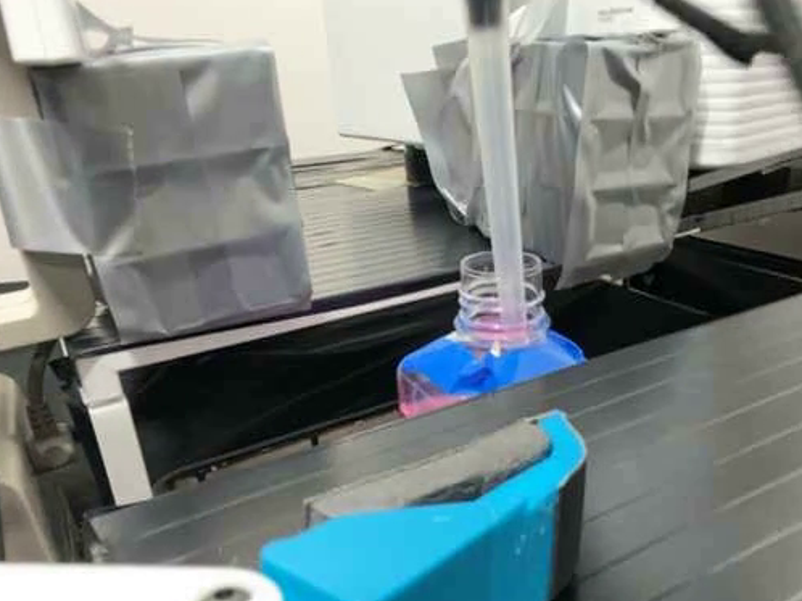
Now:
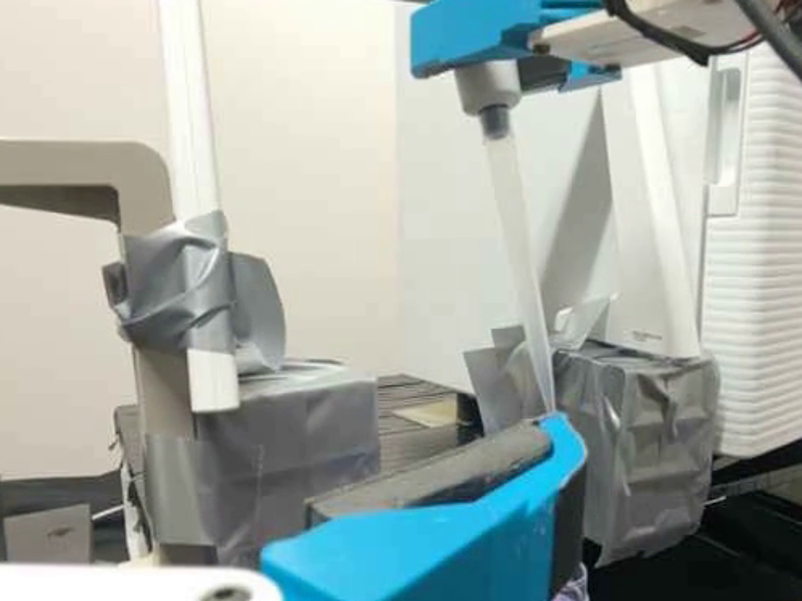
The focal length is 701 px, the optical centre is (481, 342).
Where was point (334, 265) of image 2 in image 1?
[259, 33]
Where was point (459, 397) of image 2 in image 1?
[407, 155]
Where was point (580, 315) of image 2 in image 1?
[535, 8]
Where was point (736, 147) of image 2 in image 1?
out of view
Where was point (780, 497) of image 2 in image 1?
[747, 247]
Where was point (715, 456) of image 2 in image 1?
[691, 171]
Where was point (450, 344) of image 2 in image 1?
[388, 84]
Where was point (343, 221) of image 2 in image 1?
out of view
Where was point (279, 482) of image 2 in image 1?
[161, 179]
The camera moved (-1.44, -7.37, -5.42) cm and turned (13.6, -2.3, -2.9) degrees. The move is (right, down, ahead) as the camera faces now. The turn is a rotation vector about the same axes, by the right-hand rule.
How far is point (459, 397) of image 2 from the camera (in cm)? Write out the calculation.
In image 1: (407, 155)
Lens distortion: small
With the camera's turn undone = (407, 155) rotated by (-13.6, 2.3, 2.9) degrees = (443, 323)
Disparity in y = 323 - 397 = -74 px
Pixels from centre = 323 - 342 = -19 px
Depth = (focal length · move down - pixels from centre · move ahead) / disparity = (701 · (-7.37) - (-19) · (-5.42)) / (-74) = (-5166.37 - 102.98) / (-74) = -5269.35 / (-74) = 71.2 cm
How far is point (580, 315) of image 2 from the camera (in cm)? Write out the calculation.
In image 1: (535, 8)
Lens distortion: small
With the camera's turn undone = (535, 8) rotated by (-13.6, 2.3, 2.9) degrees = (570, 197)
Disparity in y = 197 - 315 = -118 px
Pixels from centre = 197 - 342 = -145 px
Depth = (focal length · move down - pixels from centre · move ahead) / disparity = (701 · (-7.37) - (-145) · (-5.42)) / (-118) = (-5166.37 - 785.9) / (-118) = -5952.27 / (-118) = 50.4 cm
